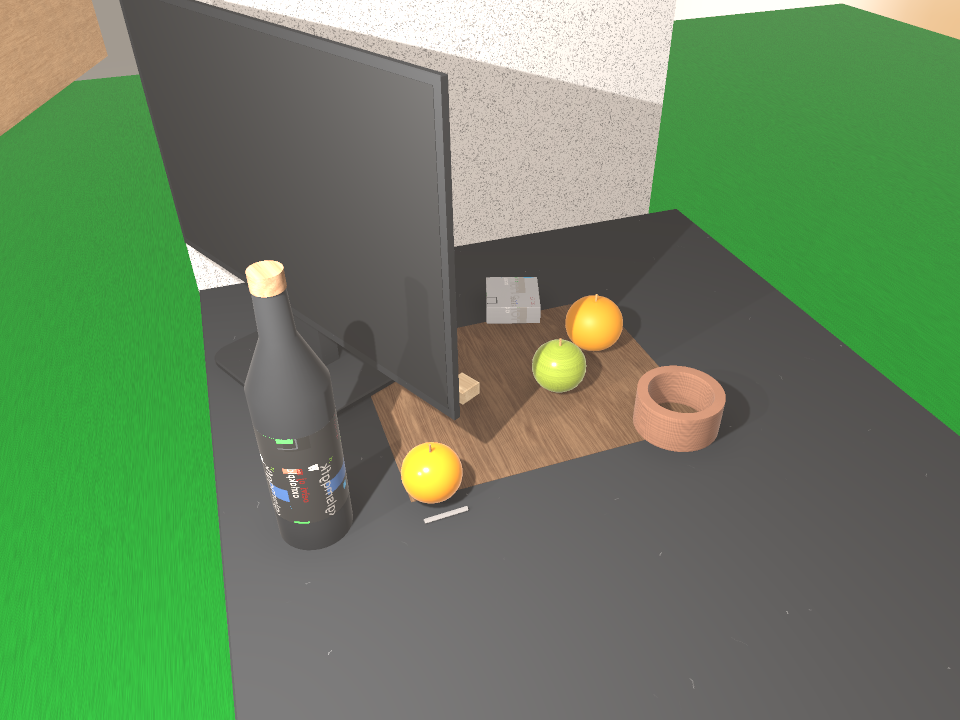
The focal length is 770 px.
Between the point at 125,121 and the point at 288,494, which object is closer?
the point at 288,494

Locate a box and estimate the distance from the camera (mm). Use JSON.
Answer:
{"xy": [512, 300], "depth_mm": 1085}

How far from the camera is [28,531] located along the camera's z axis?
178.0cm

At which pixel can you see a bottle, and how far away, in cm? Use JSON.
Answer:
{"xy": [295, 421], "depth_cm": 66.7}

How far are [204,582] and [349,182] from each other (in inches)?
48.08

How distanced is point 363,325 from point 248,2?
54.6 cm

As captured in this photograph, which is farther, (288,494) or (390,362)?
(390,362)

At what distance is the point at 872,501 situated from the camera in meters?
0.81

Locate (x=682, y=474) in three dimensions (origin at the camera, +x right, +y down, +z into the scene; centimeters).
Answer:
(22.4, 12.7, 84.6)

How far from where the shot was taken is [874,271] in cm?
268.4

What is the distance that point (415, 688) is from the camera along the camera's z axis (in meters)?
0.65

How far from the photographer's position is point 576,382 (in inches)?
36.87

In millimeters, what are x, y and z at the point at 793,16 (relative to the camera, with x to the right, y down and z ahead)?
(2308, -2529, 5635)

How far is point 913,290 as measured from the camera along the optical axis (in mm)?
2581

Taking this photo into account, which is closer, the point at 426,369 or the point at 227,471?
the point at 426,369

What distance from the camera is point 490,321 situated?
1.08m

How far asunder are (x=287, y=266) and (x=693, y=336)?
0.55m

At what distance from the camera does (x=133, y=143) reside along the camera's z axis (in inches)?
147.30

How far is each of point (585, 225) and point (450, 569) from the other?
0.76 metres
